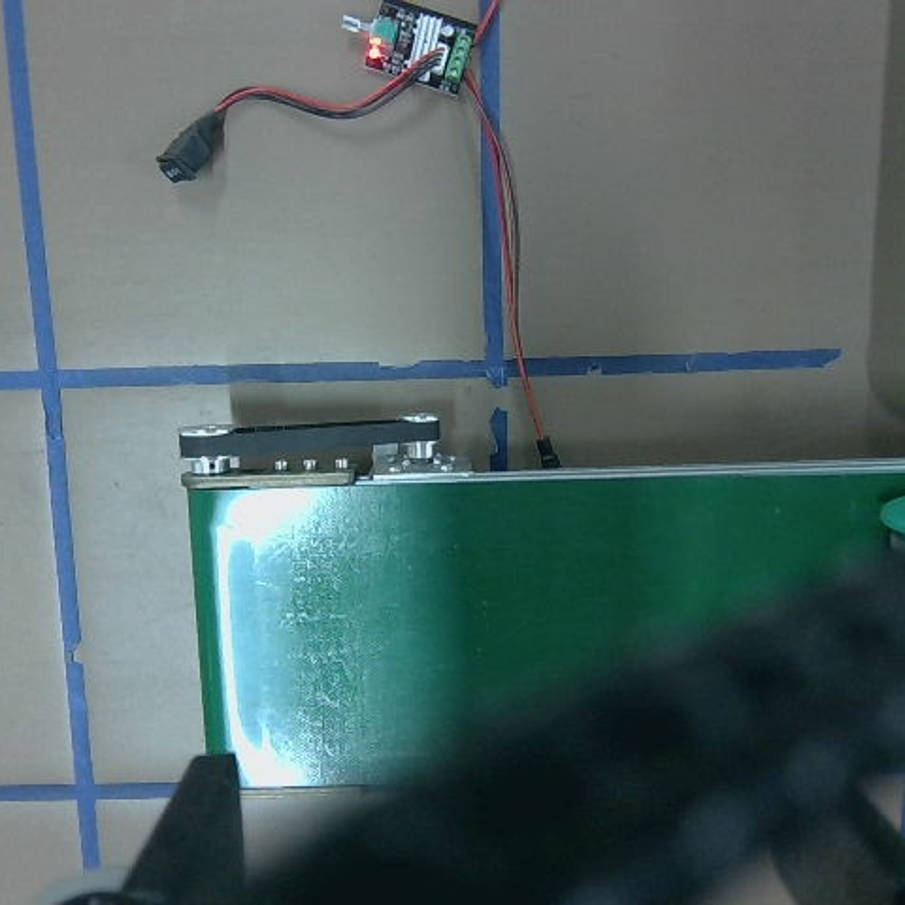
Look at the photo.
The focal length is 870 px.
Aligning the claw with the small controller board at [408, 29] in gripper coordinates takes 3 cm to the left and 24 cm up.
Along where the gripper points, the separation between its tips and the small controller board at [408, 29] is 31 cm.
